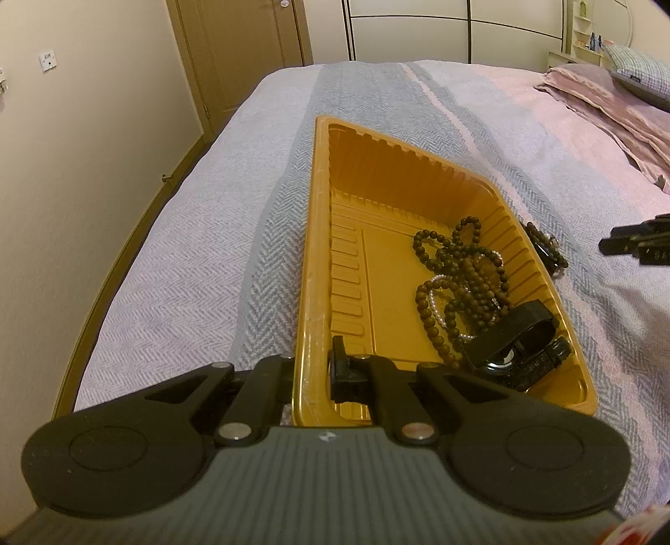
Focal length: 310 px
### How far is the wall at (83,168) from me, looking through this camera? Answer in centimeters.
100.9 cm

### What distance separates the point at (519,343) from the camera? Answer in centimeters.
19.0 cm

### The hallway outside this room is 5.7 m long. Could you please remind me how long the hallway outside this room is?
The hallway outside this room is 5.7 m long.

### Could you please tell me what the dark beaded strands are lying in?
The dark beaded strands are lying in a yellow plastic tray.

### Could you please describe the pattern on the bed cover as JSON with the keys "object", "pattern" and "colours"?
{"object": "bed cover", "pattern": "woven zigzag texture with broad stripes", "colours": ["grey", "pink"]}

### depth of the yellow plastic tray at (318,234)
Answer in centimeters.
15.5 cm

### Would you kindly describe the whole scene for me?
A black gripper is positioned at a yellow plastic tray resting on a bed in a bedroom. The tray holds dark beaded strands and some black strap-like items, and another black gripper shows at the right edge. A door, pale cabinet panels and some pillows are visible in the background.

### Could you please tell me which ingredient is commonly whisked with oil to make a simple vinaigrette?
Vinegar

